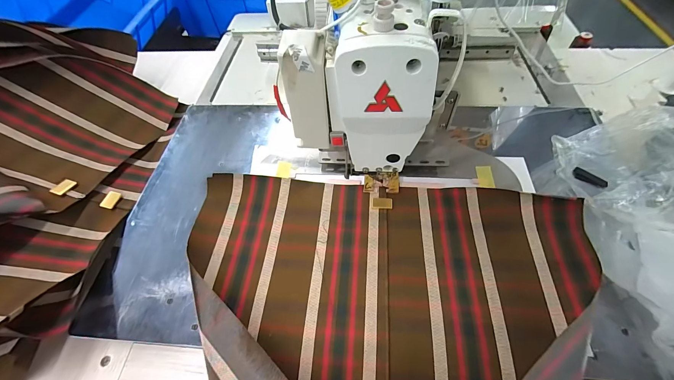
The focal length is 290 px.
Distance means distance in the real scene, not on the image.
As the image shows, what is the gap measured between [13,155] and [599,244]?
36.90 inches

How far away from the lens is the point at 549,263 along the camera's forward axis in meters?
0.389

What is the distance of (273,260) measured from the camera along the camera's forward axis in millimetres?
420

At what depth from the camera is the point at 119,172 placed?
1.706ft

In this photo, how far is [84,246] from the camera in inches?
17.00

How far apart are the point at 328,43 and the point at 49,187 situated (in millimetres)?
505

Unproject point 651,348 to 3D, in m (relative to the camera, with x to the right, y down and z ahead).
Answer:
(0.371, 0.187, 0.346)

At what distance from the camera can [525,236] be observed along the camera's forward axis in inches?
16.27

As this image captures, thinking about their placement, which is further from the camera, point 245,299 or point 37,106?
point 37,106

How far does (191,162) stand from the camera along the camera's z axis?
53.8 centimetres

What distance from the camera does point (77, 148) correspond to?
531 mm

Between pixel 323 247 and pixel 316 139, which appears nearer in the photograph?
pixel 316 139

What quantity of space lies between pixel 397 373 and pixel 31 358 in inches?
17.82

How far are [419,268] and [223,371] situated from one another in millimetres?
264

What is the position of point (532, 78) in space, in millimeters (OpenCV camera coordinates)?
(421, -240, 632)

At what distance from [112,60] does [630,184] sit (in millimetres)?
939

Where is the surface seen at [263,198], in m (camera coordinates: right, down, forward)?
(-0.117, 0.013, 0.469)

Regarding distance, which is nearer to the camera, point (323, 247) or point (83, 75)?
point (323, 247)

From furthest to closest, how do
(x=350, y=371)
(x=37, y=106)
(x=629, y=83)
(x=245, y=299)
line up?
(x=629, y=83) > (x=37, y=106) > (x=245, y=299) > (x=350, y=371)

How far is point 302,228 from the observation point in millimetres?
447

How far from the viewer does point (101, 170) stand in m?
0.505

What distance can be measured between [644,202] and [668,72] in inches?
15.37

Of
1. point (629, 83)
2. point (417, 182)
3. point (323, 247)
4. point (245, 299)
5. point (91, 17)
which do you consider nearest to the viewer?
point (245, 299)
